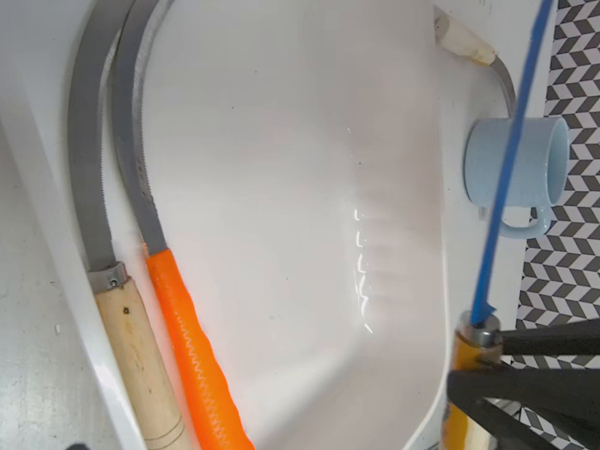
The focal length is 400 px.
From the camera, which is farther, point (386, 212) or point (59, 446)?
point (386, 212)

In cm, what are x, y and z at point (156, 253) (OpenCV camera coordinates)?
(-7.9, 1.5, 21.6)

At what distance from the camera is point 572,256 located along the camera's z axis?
0.728 meters

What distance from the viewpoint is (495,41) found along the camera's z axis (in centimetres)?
52.5

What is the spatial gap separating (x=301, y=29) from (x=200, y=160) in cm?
12.0

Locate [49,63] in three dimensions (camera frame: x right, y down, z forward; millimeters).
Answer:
(-112, -67, 171)

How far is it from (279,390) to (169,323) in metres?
0.123

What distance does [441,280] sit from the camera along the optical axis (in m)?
0.330

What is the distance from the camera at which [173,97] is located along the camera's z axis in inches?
8.64

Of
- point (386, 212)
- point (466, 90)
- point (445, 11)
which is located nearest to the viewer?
point (386, 212)

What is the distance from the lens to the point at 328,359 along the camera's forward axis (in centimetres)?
35.3

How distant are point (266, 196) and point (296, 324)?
0.328 ft

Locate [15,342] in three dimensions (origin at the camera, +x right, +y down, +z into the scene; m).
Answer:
(-0.130, 0.051, 0.175)

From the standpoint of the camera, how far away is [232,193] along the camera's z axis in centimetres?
25.7

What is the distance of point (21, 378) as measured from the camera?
0.178 metres

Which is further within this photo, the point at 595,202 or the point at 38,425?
the point at 595,202

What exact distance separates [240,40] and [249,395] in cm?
22.5

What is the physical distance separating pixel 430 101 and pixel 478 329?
0.517 feet

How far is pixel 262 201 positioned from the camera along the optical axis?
0.277 metres

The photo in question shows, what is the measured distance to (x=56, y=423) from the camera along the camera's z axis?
0.630 feet

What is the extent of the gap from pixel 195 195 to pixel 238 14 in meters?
0.107

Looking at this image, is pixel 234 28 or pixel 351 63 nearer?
pixel 234 28

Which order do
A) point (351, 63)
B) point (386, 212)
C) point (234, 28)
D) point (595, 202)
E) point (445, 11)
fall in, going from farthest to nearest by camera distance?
point (595, 202) → point (445, 11) → point (386, 212) → point (351, 63) → point (234, 28)
